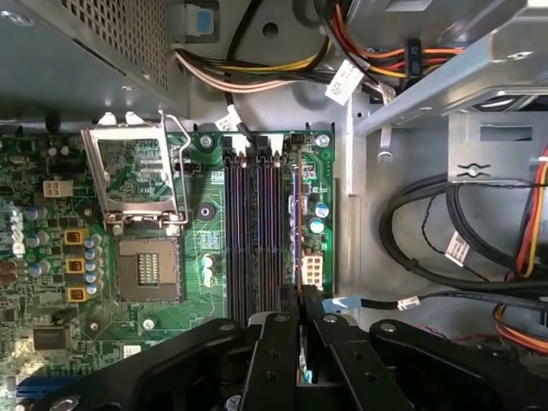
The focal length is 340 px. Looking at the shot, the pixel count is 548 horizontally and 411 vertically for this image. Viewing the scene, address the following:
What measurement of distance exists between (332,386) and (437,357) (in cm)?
3.2

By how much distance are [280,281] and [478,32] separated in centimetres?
17.5

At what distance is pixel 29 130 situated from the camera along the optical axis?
0.215 metres

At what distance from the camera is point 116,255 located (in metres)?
0.212

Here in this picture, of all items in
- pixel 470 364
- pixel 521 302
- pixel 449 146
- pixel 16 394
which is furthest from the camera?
pixel 16 394

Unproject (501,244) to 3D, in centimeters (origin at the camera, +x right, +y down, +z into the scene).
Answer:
(15.2, 2.3, 22.5)

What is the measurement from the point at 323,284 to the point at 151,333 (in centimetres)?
11.6

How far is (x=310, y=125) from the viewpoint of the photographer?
0.711 ft

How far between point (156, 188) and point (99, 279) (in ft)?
0.226

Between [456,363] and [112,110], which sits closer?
[456,363]

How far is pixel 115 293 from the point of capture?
216 mm

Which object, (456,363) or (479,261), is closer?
(456,363)

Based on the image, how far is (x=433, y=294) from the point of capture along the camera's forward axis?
0.213m

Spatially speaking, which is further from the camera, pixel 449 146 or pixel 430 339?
pixel 449 146

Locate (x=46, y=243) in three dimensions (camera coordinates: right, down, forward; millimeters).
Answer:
(-145, 22, 213)

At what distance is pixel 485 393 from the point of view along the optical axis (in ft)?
0.264

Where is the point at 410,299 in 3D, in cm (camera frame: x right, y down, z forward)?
(8.5, 5.6, 21.1)

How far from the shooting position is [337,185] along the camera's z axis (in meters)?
0.219

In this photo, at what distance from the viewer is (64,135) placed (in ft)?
0.679

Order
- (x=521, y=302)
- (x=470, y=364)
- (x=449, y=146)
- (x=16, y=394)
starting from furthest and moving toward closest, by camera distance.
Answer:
(x=16, y=394), (x=521, y=302), (x=449, y=146), (x=470, y=364)

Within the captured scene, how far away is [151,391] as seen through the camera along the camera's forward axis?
0.084 metres

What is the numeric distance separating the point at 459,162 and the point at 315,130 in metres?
0.082

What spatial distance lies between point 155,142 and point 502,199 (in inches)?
8.93
